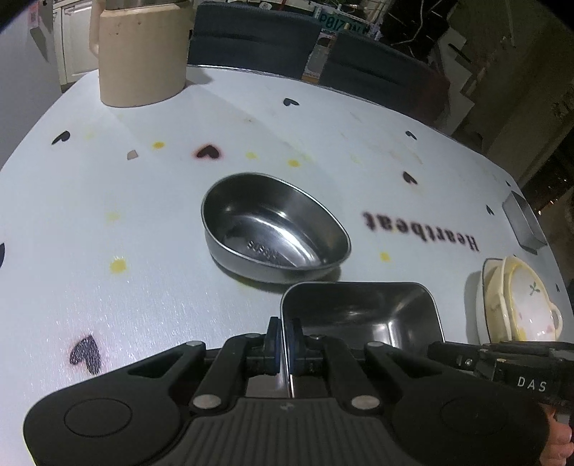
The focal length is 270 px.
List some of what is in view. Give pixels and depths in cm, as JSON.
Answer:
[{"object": "white table", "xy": [107, 200], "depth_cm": 21.1}, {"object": "beige canister", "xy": [142, 53], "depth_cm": 22.5}, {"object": "oval steel bowl", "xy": [272, 229], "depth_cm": 23.0}]

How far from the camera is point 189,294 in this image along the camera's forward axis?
0.637 ft

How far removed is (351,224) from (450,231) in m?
0.175

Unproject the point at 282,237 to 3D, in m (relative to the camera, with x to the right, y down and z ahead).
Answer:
(-0.004, -0.021, 0.228)

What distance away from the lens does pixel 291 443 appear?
0.044 metres

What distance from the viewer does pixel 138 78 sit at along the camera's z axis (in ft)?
0.831

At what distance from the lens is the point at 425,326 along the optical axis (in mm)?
194

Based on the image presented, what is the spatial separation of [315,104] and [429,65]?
187.4cm

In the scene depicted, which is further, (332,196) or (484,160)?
(484,160)

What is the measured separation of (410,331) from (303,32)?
82.7cm

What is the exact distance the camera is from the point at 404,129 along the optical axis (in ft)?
1.492

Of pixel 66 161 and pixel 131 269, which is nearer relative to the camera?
pixel 131 269

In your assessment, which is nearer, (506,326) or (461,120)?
(506,326)

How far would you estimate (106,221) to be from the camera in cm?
20.2

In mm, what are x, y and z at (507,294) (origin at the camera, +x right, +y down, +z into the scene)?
(235, 34, 211)

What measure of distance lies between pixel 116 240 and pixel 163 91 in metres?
0.249

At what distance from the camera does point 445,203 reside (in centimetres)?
36.3

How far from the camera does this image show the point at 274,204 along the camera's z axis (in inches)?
9.13
